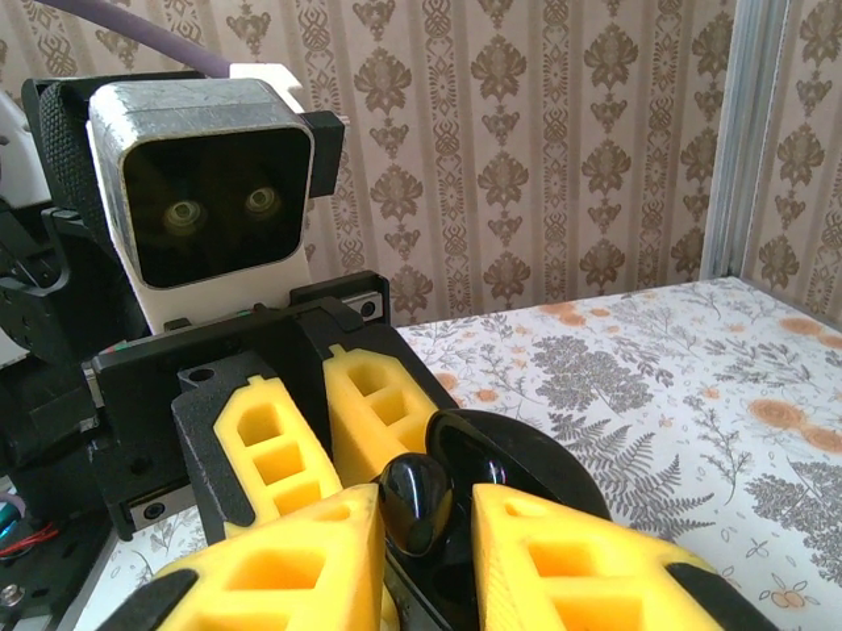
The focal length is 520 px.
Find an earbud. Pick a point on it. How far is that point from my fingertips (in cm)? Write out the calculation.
Where the fingertips would meet: pixel (431, 510), depth: about 9.3 cm
Earbud: pixel (416, 487), depth: about 8.3 cm
Forward = object depth - fingertip depth = 8.3 - 9.3 = -1.0 cm
Right of the fingertips: about -0.3 cm
Down from the fingertips: about -0.8 cm
Straight-line distance = sqrt(forward^2 + right^2 + down^2) = sqrt((-1.0)^2 + (-0.3)^2 + (-0.8)^2) = 1.3 cm
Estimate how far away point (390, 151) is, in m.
0.649
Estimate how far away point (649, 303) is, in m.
0.652
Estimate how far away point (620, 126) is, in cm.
67.2
